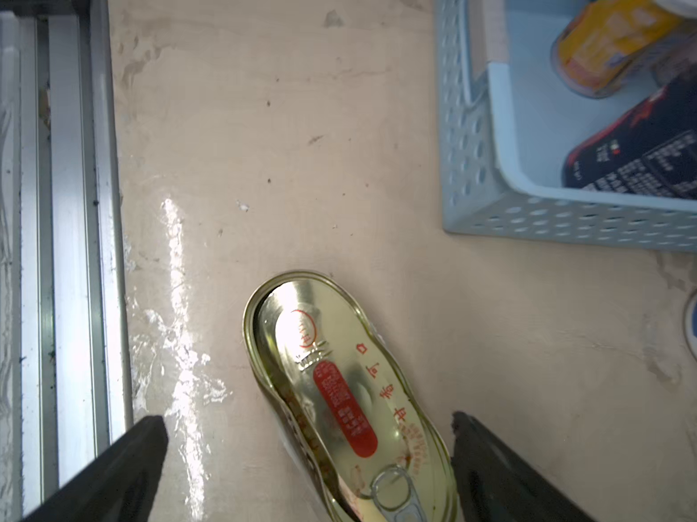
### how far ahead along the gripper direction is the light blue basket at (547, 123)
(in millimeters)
209 mm

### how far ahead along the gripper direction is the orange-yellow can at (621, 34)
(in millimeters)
194 mm

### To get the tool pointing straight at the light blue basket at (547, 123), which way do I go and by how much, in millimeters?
194 mm right; 75 mm up

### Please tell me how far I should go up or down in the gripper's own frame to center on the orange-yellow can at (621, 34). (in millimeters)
129 mm up

